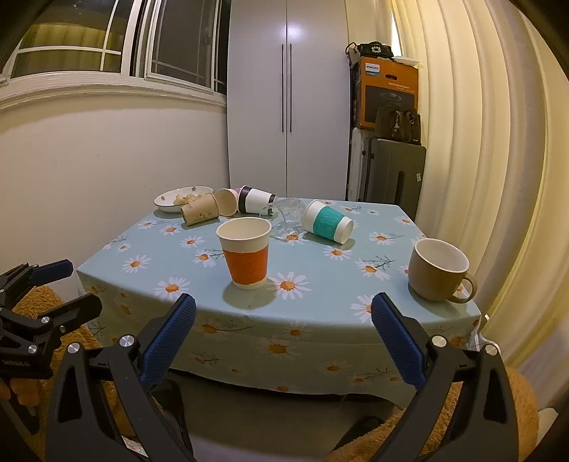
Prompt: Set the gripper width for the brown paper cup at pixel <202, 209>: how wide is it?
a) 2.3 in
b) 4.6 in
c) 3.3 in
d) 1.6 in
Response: a

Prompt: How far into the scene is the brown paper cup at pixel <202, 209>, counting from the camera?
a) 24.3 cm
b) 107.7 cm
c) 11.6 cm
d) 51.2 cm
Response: d

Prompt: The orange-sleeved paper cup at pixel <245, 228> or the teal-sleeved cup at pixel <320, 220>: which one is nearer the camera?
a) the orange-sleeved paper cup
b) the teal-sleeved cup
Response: a

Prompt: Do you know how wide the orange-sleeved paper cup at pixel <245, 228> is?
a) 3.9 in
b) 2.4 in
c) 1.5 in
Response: b

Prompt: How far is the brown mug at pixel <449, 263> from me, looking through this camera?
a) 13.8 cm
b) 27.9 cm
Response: b

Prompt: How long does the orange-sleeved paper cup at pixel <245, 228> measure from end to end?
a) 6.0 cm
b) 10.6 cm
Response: b

